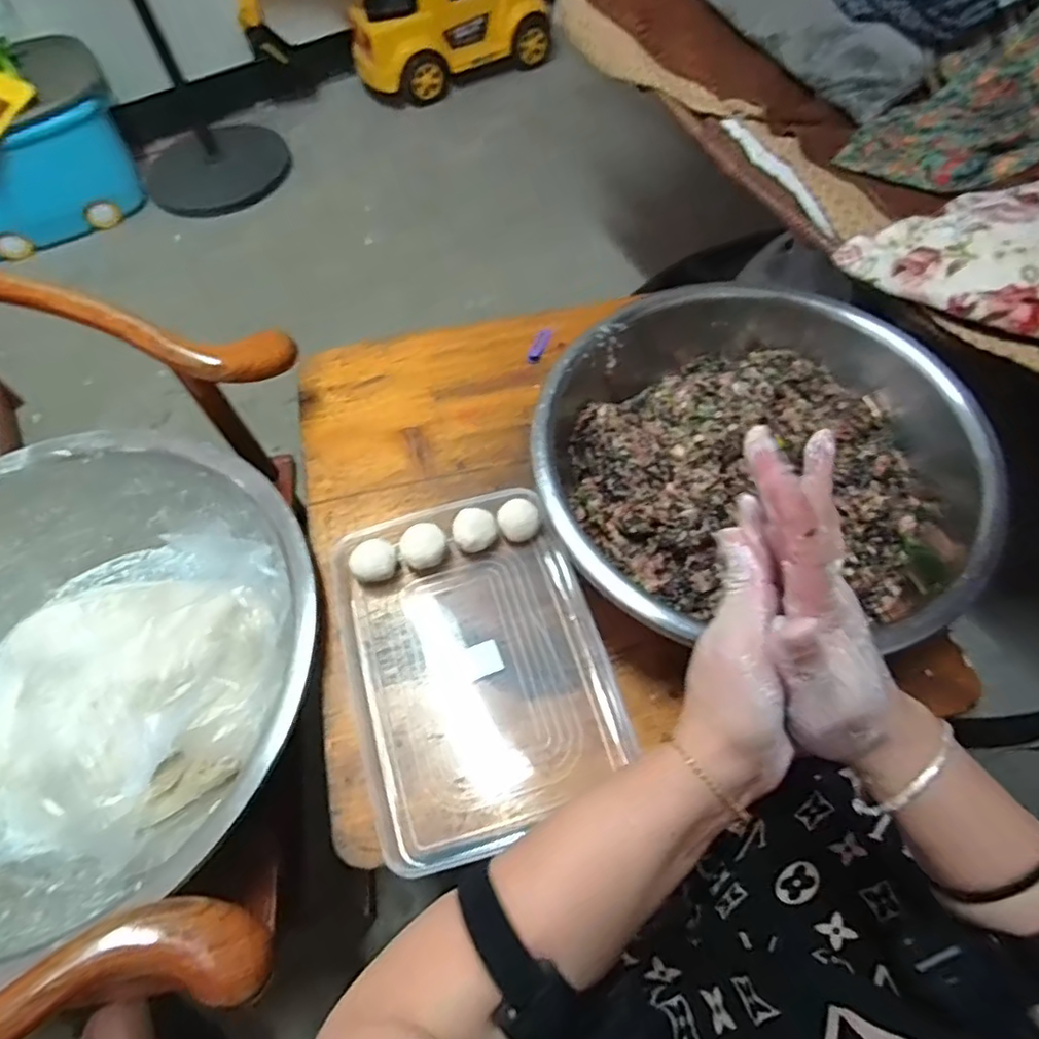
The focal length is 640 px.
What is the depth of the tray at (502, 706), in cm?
58.3
